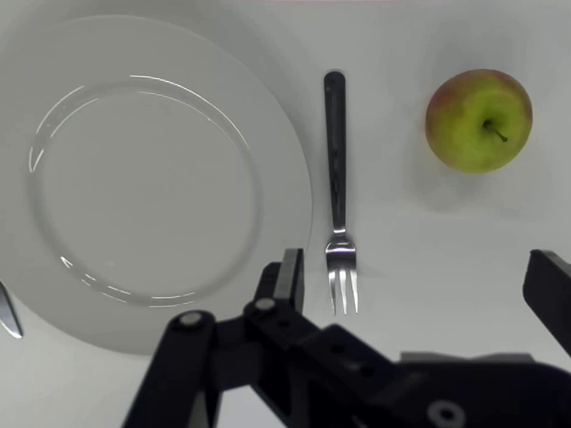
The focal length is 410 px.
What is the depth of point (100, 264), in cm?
32.7
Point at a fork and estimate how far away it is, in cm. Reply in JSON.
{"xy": [338, 189], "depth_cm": 31.9}
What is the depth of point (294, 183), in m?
0.299
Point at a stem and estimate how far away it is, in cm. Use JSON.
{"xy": [490, 127], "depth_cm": 25.5}
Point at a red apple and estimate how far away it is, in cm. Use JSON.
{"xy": [466, 134], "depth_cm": 25.5}
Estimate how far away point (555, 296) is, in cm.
13.7
